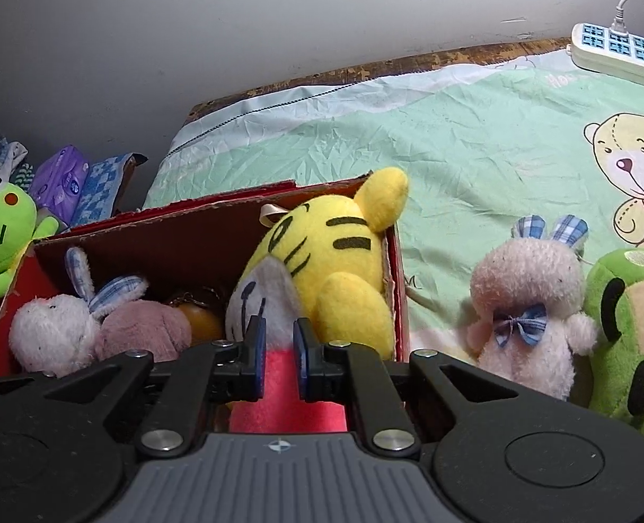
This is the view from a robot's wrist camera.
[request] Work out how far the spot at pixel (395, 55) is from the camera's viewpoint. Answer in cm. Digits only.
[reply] 53.7
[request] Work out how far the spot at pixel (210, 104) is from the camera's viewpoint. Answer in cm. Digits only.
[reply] 59.8
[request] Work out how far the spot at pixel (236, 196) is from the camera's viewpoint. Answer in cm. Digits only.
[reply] 23.8
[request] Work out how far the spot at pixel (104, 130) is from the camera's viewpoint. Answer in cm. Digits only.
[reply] 66.1
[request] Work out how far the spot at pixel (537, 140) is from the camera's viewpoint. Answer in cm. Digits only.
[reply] 36.4
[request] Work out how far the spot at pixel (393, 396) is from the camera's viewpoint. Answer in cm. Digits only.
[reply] 7.6
